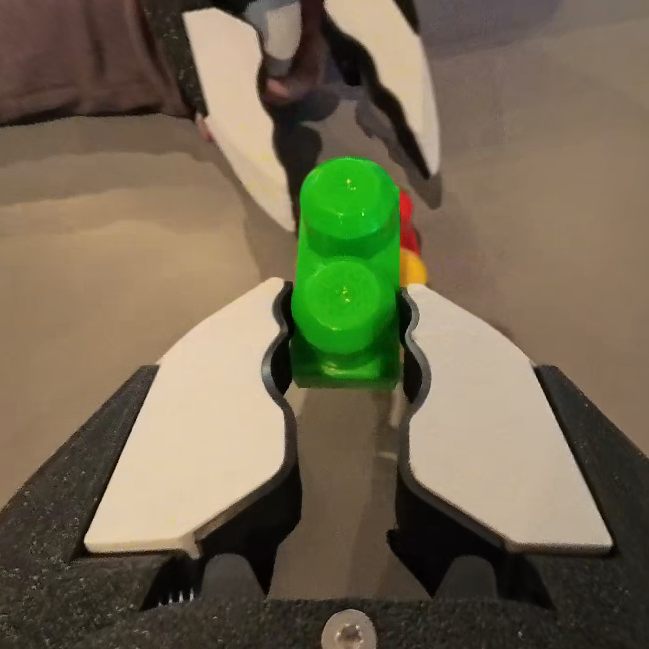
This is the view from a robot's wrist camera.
Taking depth into account, the green block at (345, 284) and the surface at (315, 559) are 12 centimeters apart.
When the green block at (345, 284) and the surface at (400, 388) are compared by distance to the camera, the closer is the green block at (345, 284).
Measured point to point, the surface at (517, 507) and the surface at (54, 19) are 32 centimeters apart.
From the viewpoint of this photo, the surface at (315, 559) is 18 centimeters away.
